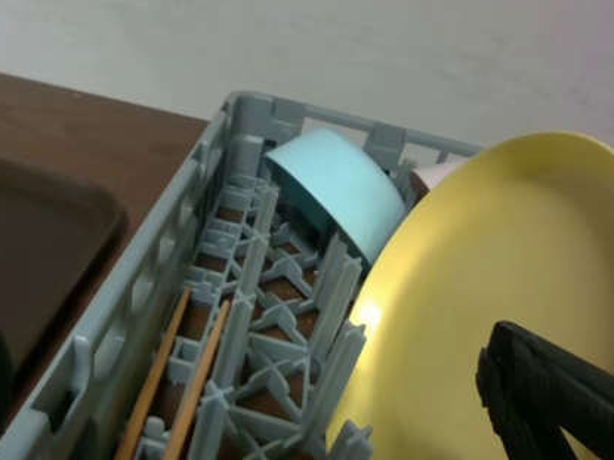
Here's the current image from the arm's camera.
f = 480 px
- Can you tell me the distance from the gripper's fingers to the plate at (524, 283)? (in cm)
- 18.0 cm.
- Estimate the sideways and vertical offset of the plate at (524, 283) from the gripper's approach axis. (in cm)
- Right 13.0 cm, down 5.7 cm.
